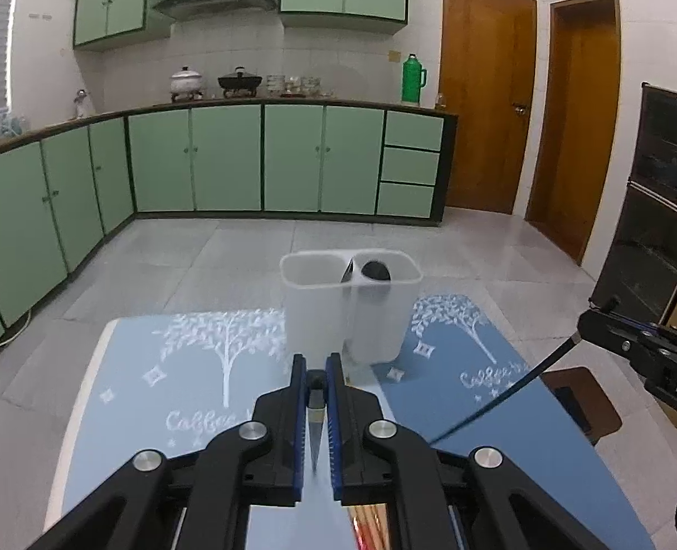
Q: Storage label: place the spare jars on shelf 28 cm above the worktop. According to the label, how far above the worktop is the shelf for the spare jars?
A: 28 cm
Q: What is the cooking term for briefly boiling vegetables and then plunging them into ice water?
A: Blanching
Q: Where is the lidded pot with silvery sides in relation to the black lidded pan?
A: The silvery pot is to the left of the black pan on the countertop.
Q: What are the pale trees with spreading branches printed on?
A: A blue mat
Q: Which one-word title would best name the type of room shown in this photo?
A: Kitchen
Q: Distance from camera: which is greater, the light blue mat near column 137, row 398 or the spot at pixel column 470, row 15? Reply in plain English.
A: As for the light blue mat near column 137, row 398 and the spot at pixel column 470, row 15, the farther away is the spot at pixel column 470, row 15.
